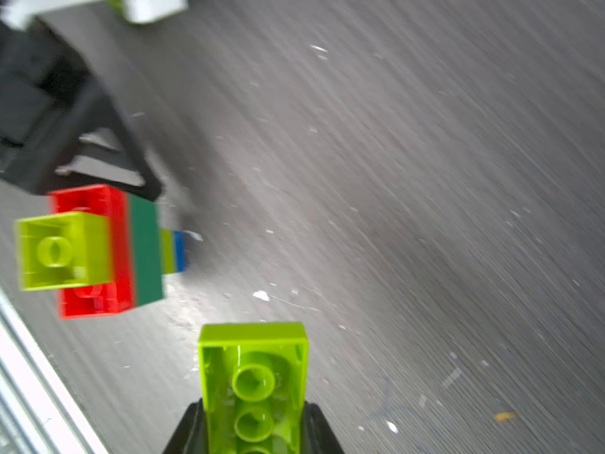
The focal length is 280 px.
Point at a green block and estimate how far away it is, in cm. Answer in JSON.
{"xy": [253, 357], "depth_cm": 8.1}
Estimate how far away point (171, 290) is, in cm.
24.8
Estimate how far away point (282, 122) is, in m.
0.234
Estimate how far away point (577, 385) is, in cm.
19.9
